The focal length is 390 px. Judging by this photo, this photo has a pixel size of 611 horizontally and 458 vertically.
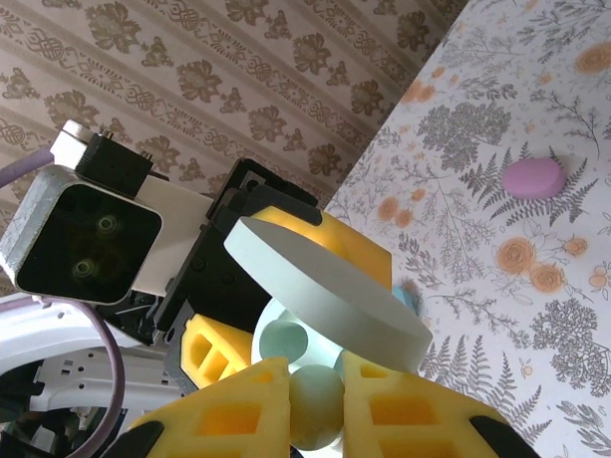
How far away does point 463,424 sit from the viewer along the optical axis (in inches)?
2.38

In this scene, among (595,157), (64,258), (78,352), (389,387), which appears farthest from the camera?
(78,352)

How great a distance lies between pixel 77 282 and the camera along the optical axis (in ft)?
0.46

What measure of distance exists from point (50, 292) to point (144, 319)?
0.16m

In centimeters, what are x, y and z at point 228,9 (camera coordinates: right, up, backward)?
(-11.8, 33.8, -59.3)

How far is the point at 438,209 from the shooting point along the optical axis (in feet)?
1.70

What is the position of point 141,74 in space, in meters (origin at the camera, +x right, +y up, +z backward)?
(-0.253, 0.239, -0.597)

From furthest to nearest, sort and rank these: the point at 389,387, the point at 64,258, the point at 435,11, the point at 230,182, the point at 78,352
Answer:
1. the point at 435,11
2. the point at 78,352
3. the point at 230,182
4. the point at 64,258
5. the point at 389,387

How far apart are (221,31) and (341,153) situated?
309 mm

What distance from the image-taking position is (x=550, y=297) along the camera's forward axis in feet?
1.20

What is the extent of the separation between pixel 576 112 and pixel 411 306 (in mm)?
284

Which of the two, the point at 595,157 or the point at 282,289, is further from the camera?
the point at 595,157

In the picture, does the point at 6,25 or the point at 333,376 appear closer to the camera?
the point at 333,376

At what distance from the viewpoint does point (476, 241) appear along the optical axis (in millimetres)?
453

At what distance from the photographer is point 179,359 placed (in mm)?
150

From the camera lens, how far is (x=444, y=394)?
70mm

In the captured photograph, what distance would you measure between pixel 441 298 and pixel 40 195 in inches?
16.76

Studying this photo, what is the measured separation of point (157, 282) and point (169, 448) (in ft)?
0.45

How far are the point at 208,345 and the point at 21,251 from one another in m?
0.07

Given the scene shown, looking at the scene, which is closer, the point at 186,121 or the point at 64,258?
the point at 64,258

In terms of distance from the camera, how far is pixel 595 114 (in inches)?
15.71

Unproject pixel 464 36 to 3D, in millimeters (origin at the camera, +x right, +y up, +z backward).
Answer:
(253, 305, -606)

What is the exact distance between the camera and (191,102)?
25.21 inches
